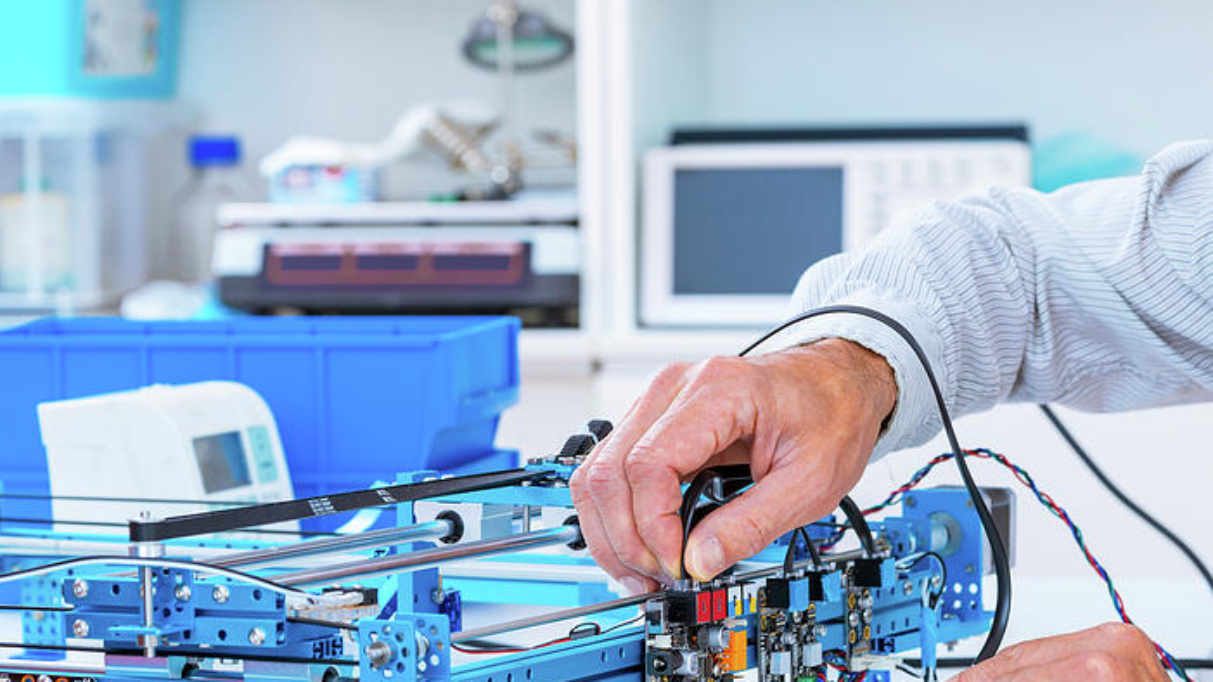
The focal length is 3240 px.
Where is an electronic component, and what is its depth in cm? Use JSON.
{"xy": [791, 206], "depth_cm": 349.8}
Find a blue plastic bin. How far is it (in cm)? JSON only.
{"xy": [296, 374], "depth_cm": 255.7}
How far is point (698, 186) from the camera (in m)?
3.513
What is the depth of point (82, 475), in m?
2.303
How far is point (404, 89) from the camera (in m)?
3.976
